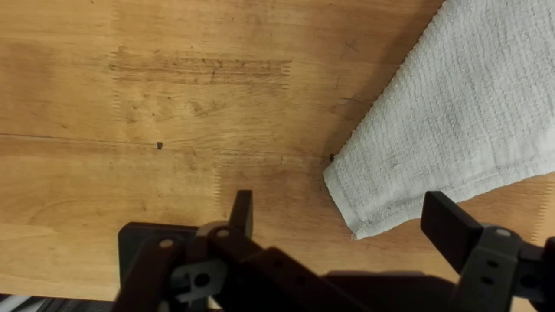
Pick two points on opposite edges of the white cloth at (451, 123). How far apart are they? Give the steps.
Physical size: about 13.1 cm
Edges: (420, 37), (477, 194)
Apparent size = sqrt((477 - 420)^2 + (194 - 37)^2) = 167 px
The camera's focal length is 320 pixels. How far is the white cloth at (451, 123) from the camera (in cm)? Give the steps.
Depth = focal length * physical size / apparent size = 320 * 13.1 / 167 = 25.1 cm
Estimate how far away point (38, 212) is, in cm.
27.1
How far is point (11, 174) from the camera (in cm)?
26.3
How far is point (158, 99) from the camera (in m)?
0.25
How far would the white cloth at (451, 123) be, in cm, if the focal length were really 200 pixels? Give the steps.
Depth = focal length * physical size / apparent size = 200 * 13.1 / 167 = 15.7 cm
